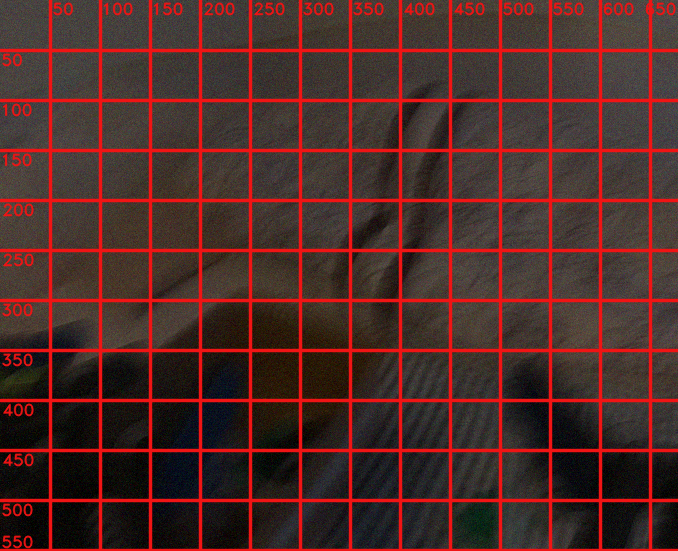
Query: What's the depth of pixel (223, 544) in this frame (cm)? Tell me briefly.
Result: Roughly 29.3 cm from the viewpoint.
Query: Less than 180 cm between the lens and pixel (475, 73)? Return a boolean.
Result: true
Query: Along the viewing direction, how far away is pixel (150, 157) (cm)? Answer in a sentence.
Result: That's 109.5 cm.
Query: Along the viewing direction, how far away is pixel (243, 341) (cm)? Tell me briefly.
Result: Approximately 48.4 cm.
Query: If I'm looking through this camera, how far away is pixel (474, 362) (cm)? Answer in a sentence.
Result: Pixel (474, 362) sits about 50.1 cm away.
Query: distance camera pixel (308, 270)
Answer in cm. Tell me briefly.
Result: Maybe 68.6 cm.
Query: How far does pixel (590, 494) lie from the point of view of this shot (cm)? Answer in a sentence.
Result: It's roughly 5.8 cm from the lens.
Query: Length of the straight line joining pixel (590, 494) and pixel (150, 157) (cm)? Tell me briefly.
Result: Just about 134.0 cm.
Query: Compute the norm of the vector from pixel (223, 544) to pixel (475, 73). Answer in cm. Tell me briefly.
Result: About 130.5 cm apart.
